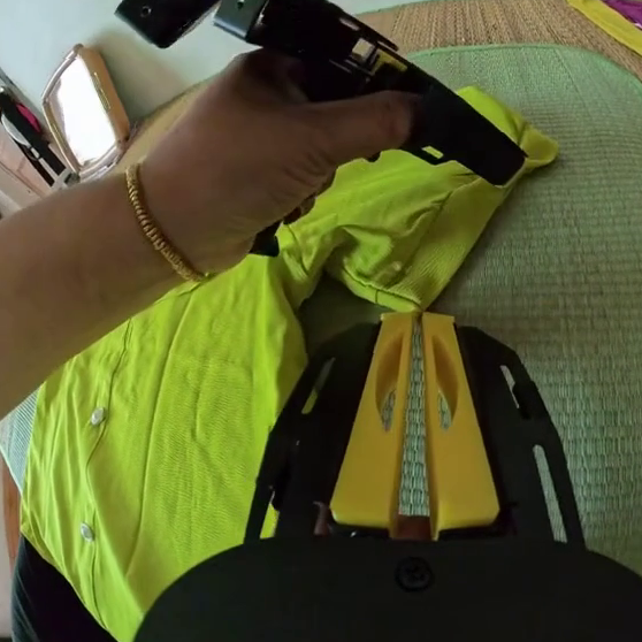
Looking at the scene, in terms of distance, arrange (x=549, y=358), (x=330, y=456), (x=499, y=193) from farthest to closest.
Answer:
(x=499, y=193), (x=549, y=358), (x=330, y=456)

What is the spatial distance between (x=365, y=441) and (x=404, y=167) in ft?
0.716

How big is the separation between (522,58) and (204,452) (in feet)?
1.589

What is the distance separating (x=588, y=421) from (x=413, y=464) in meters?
0.093

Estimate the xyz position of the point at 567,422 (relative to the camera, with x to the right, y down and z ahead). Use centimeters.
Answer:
(11.6, 5.1, 11.9)

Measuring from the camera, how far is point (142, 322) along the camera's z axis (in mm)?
330

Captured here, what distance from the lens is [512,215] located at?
0.176m

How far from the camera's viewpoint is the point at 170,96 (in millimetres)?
749

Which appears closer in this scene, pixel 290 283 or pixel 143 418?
pixel 290 283

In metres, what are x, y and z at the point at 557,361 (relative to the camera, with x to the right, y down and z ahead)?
(0.118, 0.021, 0.132)

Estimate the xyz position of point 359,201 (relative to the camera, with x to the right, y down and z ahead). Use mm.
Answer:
(26, -89, 231)

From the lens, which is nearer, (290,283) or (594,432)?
(594,432)

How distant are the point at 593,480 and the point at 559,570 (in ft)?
0.374

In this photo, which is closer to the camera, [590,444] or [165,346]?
[590,444]

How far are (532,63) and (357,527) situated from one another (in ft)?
1.359

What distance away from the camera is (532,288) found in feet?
0.503

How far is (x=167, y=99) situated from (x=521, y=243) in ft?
3.298

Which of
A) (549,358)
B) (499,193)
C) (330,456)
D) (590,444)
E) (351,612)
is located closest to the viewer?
(351,612)

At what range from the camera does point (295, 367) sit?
0.199 m

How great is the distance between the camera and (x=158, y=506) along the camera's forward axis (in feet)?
0.750

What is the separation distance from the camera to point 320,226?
232 mm

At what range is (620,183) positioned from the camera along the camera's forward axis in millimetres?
142

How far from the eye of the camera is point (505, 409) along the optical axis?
0.071 m
